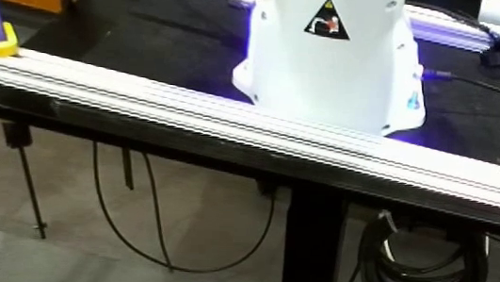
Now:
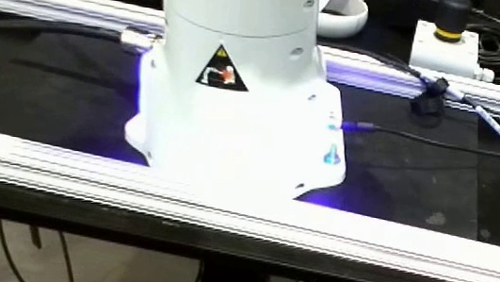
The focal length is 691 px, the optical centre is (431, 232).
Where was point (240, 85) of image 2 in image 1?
[343, 34]
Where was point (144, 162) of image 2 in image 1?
[252, 103]
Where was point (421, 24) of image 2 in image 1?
out of view
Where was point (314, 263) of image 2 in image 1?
[399, 194]
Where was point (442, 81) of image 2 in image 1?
out of view
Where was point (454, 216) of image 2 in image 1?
out of view
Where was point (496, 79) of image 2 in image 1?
out of view
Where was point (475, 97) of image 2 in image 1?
out of view
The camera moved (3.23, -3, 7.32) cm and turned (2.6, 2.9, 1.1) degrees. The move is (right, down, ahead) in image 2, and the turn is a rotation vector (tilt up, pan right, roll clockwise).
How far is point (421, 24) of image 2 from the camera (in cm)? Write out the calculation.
In image 1: out of view, so can't triangulate
Estimated depth ≈ 79.5 cm
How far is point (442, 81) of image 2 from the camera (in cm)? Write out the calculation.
In image 1: out of view, so can't triangulate
Estimated depth ≈ 72.1 cm
